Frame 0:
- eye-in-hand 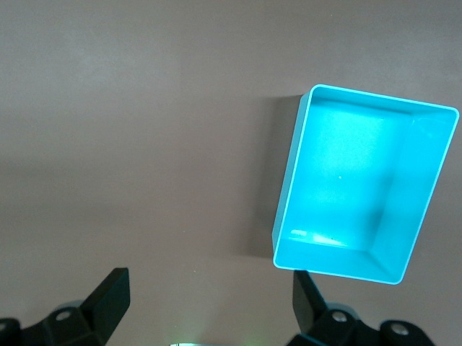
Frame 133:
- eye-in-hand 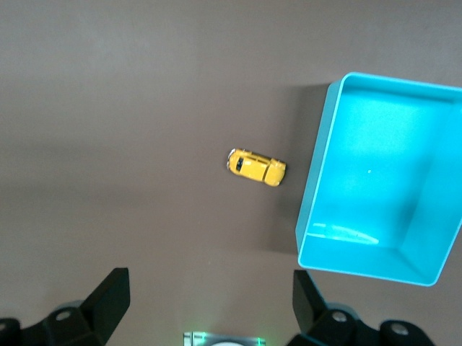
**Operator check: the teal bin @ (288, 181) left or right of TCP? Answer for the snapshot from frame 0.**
Right, judging by the image.

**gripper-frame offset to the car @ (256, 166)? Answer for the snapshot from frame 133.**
That's 5.6 centimetres to the right, 3.4 centimetres up and 33.4 centimetres forward.

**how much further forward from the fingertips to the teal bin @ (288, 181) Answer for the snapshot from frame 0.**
Around 30.8 centimetres forward.

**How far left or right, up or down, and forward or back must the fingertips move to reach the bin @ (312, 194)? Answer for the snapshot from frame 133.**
13.1 centimetres to the right, 0.0 centimetres up and 24.7 centimetres forward, gripper frame.

